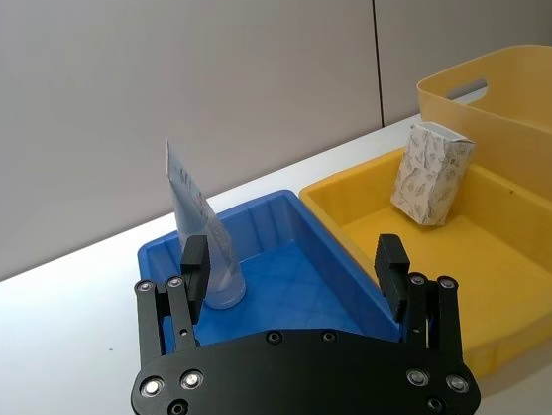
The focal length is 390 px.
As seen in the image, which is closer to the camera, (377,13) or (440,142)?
(440,142)

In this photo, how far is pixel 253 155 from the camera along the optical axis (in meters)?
0.563

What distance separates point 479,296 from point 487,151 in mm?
145

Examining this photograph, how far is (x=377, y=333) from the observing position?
0.298 meters

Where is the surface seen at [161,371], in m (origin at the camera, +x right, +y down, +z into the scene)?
(-0.033, 0.047, 0.113)

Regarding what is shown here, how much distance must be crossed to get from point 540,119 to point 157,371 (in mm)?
575

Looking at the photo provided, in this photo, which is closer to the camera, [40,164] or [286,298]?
[286,298]

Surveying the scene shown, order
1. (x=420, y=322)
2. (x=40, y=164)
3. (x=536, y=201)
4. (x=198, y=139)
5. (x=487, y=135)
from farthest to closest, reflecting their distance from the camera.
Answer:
(x=198, y=139) → (x=40, y=164) → (x=487, y=135) → (x=536, y=201) → (x=420, y=322)

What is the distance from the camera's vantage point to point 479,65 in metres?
0.510

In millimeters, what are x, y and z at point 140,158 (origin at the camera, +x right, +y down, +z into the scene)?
(-170, -62, 488)

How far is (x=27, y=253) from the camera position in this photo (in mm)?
480

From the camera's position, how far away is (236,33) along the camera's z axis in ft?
1.522

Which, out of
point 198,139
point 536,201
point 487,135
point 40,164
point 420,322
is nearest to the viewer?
point 420,322

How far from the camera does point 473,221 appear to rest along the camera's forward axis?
427 mm

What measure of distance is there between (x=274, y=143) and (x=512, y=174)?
0.312m

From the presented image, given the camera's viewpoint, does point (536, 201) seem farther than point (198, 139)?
No

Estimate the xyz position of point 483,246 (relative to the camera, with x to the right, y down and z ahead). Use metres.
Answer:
(0.211, 0.040, 0.395)

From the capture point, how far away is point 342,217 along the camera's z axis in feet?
1.459

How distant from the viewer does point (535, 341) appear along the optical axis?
0.293 metres

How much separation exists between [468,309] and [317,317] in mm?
133

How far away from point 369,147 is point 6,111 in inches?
18.97

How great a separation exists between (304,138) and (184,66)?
0.213 meters

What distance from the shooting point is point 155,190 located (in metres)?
0.519
